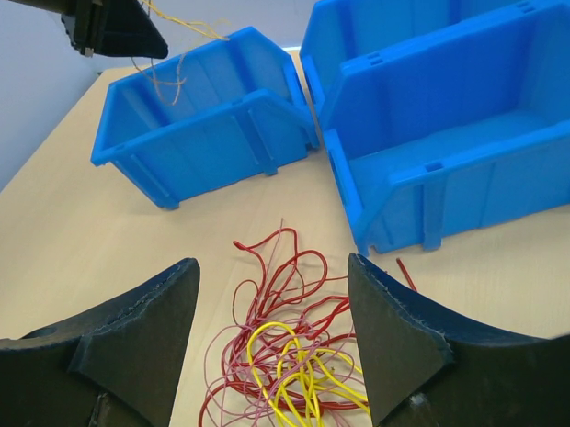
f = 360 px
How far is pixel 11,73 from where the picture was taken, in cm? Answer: The camera is separated from pixel 11,73 by 67.3 cm.
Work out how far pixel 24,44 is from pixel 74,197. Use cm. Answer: A string stretched from pixel 24,44 to pixel 74,197 would measure 37.6 cm.
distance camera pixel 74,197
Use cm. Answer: The camera is separated from pixel 74,197 by 55.0 cm.
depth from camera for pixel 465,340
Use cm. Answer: From where the picture was taken, pixel 465,340 is about 6.3 cm away.
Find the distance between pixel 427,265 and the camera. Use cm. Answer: The estimated depth of pixel 427,265 from the camera is 32.7 cm.
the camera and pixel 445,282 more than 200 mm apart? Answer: Yes
